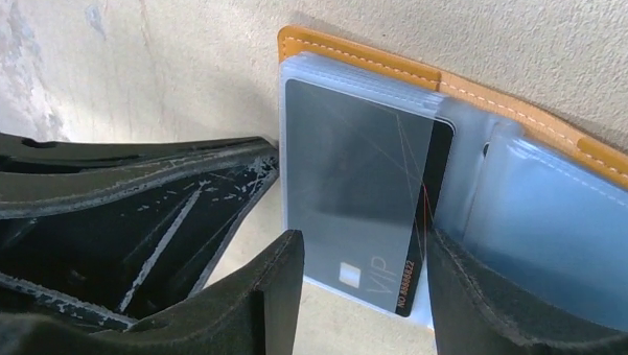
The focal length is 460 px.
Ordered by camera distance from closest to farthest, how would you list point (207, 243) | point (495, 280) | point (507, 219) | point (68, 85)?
1. point (495, 280)
2. point (507, 219)
3. point (207, 243)
4. point (68, 85)

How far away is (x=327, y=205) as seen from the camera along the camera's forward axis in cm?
16.0

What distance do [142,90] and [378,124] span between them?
0.164 metres

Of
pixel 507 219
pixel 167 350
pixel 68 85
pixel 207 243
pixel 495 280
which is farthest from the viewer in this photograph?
pixel 68 85

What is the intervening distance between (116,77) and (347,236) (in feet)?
0.582

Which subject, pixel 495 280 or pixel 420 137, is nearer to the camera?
pixel 495 280

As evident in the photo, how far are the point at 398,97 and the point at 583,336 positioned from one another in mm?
82

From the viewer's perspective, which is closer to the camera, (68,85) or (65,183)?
(65,183)

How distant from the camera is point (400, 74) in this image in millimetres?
132

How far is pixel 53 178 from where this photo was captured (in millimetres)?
141

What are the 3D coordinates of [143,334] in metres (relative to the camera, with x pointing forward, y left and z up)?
(0.069, 0.025, -0.023)

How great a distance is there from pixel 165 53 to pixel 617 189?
0.639 ft

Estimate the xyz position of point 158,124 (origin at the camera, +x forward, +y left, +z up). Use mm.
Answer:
(258, 83, 28)

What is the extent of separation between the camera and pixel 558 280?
0.373 feet

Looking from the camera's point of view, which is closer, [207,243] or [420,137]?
[420,137]

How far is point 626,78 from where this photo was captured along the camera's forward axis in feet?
0.306

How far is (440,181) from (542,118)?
0.034 m

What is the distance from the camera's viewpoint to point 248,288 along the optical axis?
0.310 ft

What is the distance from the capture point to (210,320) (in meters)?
0.078

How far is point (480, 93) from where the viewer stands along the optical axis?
11.8cm

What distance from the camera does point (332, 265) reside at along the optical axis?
6.87 inches

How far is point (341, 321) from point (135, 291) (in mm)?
101

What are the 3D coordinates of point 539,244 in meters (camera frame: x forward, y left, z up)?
(0.114, -0.060, -0.018)
